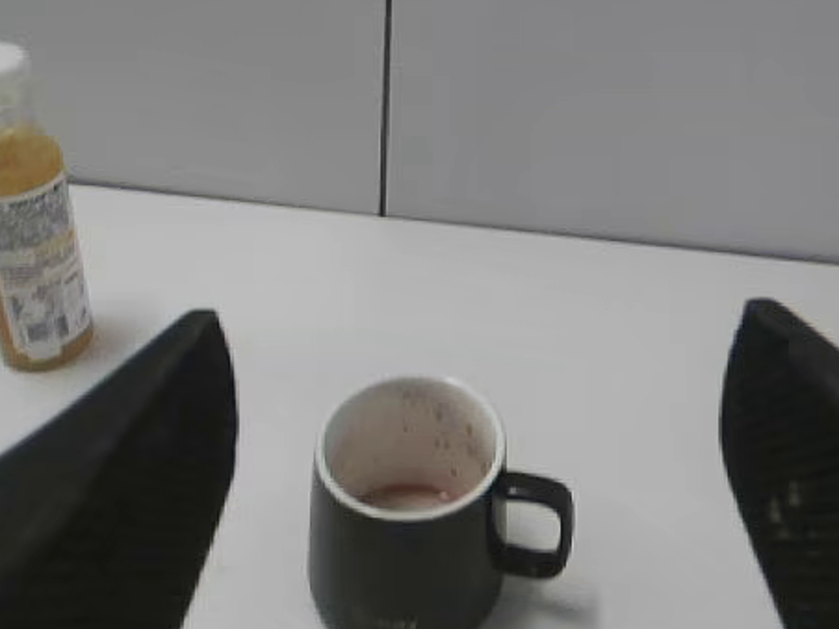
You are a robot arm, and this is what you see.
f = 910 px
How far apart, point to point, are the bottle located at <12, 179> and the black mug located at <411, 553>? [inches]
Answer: 10.9 inches.
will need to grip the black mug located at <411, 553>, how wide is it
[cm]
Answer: 10.4 centimeters.
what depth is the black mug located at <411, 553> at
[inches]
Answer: 13.9 inches.
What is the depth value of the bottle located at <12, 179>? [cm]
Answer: 46.2 centimeters.
